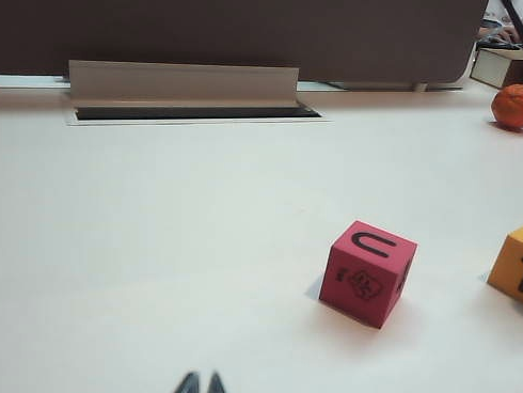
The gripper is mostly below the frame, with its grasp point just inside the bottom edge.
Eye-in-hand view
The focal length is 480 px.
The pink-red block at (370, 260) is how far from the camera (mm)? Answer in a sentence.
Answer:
Its depth is about 340 mm.
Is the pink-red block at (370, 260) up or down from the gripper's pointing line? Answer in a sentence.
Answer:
The gripper should go down.
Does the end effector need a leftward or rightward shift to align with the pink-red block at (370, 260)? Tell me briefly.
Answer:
From what I can see, right.
